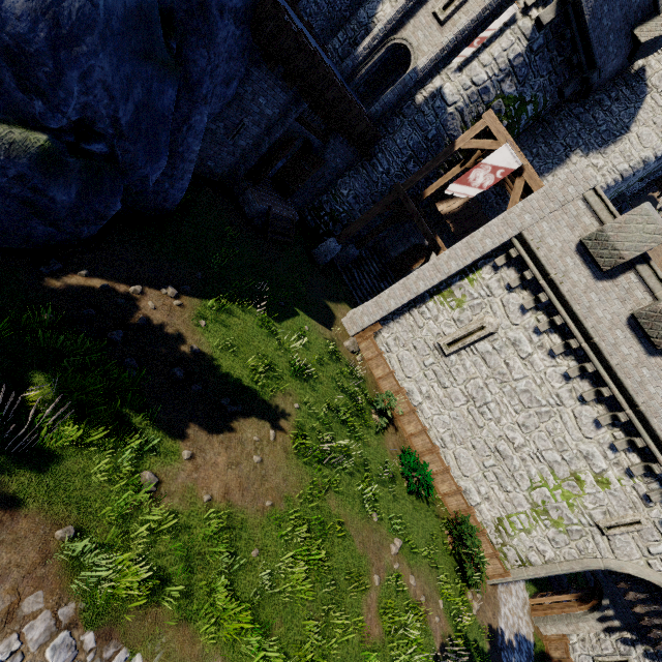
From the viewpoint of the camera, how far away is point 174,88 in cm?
765

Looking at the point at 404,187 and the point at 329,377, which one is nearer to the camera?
the point at 329,377

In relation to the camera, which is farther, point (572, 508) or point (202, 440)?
point (572, 508)

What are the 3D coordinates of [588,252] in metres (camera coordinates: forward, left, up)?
(11.53, -8.95, 2.72)

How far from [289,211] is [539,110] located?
12929 mm

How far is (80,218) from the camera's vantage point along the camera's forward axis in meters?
7.04

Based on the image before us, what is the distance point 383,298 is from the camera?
15.1 meters

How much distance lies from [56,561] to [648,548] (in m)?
17.9

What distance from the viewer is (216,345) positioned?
912 cm

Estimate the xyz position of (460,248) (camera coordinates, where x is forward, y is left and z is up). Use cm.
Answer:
(1341, -526, 333)

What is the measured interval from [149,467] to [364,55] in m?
19.7

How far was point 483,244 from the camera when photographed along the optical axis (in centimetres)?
1302

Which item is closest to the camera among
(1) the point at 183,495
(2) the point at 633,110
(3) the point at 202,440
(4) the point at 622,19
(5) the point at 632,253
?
(1) the point at 183,495

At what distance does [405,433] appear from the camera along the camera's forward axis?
51.6 ft

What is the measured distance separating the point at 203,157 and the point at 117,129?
20.3ft

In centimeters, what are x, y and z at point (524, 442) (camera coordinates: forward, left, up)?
(1362, -798, -458)

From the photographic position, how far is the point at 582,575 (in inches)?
847

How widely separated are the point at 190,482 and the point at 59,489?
232 cm

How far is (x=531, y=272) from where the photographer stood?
1250 cm

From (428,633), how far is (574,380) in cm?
1003

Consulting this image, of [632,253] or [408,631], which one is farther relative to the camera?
[632,253]

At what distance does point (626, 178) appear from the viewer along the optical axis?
16031 millimetres

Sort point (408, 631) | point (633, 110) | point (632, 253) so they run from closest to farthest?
1. point (408, 631)
2. point (632, 253)
3. point (633, 110)
